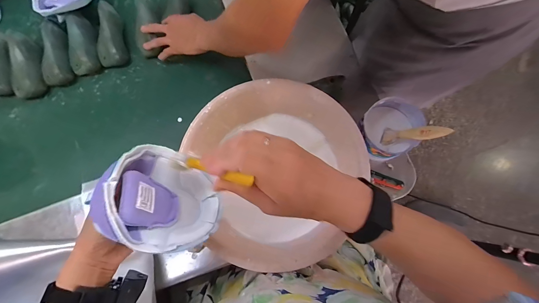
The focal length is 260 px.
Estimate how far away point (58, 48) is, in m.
0.615
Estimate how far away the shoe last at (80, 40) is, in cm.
64.5
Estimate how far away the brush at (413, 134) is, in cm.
45.4
